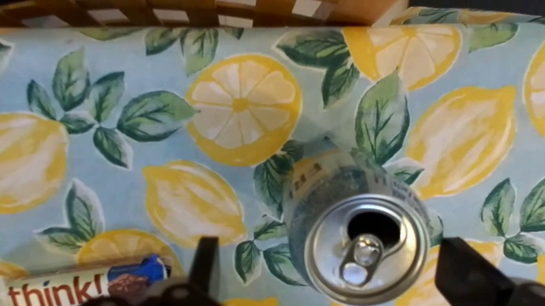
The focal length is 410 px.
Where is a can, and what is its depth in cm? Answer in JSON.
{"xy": [355, 216], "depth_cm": 17.5}
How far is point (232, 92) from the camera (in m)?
0.276
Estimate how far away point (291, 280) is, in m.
0.316
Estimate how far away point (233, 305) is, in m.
0.322
